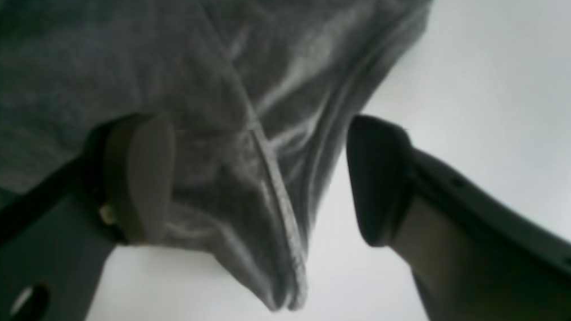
Q1. Distance from the spot at pixel column 525, row 152 to the spot seen at column 64, row 33?
A1. 29.0 cm.

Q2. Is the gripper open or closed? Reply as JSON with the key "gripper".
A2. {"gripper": "open"}

Q3. Guess how far the spot at pixel column 362, row 312 is from the lens.
A3. 22.5 cm.

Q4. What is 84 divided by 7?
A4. 84 divided by 7 is 12.

Q5. Check whether the spot seen at column 64, row 33 lies at a greater depth than the spot at pixel column 336, row 28. Reply YES or NO.
A5. NO.

Q6. What is the distance between the camera and the spot at pixel column 198, row 266?
A6. 19.5 cm.

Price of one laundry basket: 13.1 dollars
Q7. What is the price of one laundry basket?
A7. One laundry basket costs 13.1 dollars.

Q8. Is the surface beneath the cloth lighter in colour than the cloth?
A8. Yes, the surface is lighter than the cloth.

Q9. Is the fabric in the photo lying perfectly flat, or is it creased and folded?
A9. The fabric is creased and folded.

